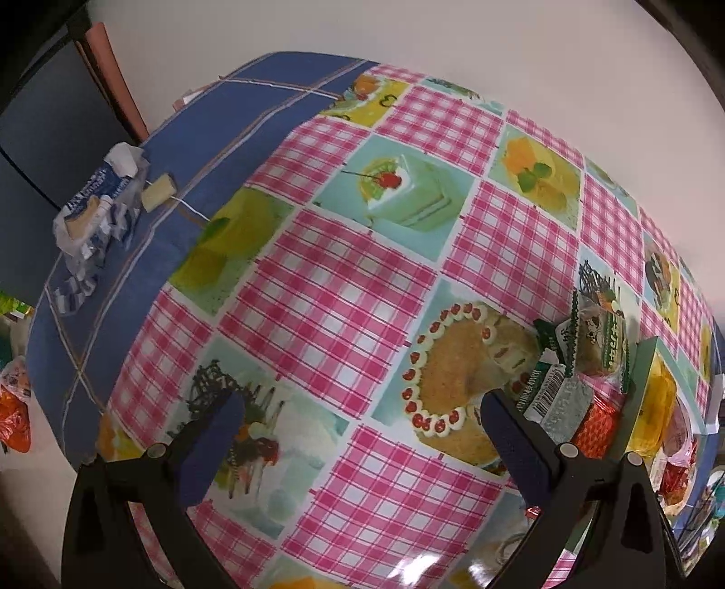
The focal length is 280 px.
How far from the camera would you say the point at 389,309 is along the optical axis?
199 mm

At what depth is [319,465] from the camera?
166 millimetres

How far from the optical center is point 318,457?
0.17m

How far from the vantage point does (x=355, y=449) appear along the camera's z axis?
170 millimetres

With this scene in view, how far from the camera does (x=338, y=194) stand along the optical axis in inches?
8.96

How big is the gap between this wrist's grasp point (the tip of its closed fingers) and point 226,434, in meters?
0.07

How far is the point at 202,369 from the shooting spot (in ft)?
0.59

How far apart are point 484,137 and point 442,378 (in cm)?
27.0

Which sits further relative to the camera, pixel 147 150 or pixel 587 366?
pixel 147 150

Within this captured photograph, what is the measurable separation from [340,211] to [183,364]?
0.18 m

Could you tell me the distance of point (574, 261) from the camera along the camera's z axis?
214mm

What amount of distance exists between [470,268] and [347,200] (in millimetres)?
117

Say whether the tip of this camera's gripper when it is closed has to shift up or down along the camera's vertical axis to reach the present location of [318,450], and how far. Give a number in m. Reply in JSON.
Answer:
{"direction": "down", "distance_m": 0.059}

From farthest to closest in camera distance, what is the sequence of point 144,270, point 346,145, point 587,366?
point 346,145
point 144,270
point 587,366

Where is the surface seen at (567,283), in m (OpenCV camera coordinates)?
(0.192, -0.026, 0.208)

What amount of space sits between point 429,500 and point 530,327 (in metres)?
0.15

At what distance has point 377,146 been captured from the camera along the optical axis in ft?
0.81

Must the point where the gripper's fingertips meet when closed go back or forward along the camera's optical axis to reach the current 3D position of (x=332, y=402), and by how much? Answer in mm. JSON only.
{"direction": "forward", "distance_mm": 48}

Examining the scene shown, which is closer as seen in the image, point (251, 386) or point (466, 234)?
point (251, 386)

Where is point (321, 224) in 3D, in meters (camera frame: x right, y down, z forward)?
(-0.033, -0.071, 0.218)

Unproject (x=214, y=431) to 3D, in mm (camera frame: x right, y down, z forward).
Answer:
(-49, 40, 77)

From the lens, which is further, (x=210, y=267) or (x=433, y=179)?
(x=433, y=179)

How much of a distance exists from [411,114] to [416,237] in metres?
0.18

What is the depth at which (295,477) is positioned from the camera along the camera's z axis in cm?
16.3

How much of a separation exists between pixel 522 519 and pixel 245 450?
0.738 ft

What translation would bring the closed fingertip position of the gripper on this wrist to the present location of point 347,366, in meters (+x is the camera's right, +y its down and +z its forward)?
(-0.009, 0.003, 0.056)

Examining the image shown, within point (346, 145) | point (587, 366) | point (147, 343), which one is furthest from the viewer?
point (346, 145)
